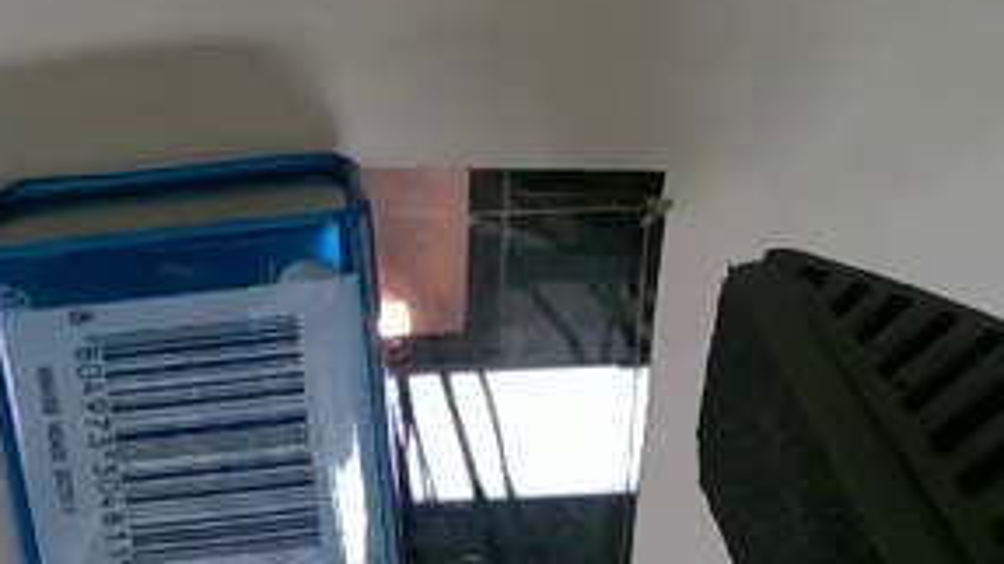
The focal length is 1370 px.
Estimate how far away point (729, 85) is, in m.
0.14
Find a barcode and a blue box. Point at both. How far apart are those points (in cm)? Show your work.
Barcode: pixel (208, 401), depth ~ 12.8 cm
Blue box: pixel (176, 320), depth ~ 12.5 cm
Offset in the image plane ~ 0.8 cm
Depth offset = 12.8 - 12.5 = 0.3 cm
Straight-line distance = sqrt(offset in the image plane**2 + depth offset**2) = sqrt(0.8**2 + 0.3**2) = 0.9 cm
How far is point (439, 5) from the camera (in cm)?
13.8
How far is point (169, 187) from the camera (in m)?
0.14
